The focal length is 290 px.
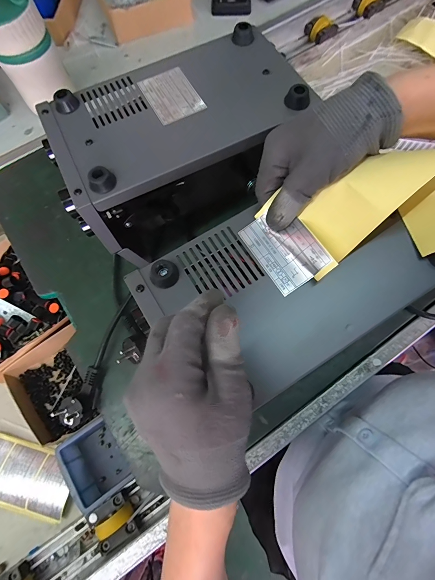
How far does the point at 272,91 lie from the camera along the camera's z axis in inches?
15.11

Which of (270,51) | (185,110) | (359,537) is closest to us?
(359,537)

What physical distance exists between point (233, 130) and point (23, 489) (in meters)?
0.59

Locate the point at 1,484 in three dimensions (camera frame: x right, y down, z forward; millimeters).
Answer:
(-312, 281, 423)

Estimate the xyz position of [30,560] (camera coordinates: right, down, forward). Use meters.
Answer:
(-0.241, 0.348, 0.378)

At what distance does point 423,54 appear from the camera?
68.5 cm

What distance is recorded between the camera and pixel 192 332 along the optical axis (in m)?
0.18

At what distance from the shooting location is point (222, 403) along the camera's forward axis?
0.17 metres

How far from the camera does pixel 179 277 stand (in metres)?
0.26

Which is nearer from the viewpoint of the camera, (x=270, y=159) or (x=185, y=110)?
(x=270, y=159)

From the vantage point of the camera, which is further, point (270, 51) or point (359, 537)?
point (270, 51)

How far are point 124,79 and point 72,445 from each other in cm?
49.3

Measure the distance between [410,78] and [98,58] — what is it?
2.138 ft

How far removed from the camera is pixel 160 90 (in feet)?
1.07

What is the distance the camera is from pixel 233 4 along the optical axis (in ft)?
2.08

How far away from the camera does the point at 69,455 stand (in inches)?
16.37

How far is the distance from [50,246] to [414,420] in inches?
19.90

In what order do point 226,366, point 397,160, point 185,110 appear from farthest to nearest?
point 185,110, point 397,160, point 226,366

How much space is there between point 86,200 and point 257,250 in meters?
0.17

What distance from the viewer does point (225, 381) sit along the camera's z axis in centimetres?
17.3

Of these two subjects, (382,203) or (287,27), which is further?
(287,27)

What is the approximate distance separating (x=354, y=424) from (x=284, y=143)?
25.1 cm

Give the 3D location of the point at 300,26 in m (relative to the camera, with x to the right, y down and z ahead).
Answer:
(0.188, -0.599, 0.666)
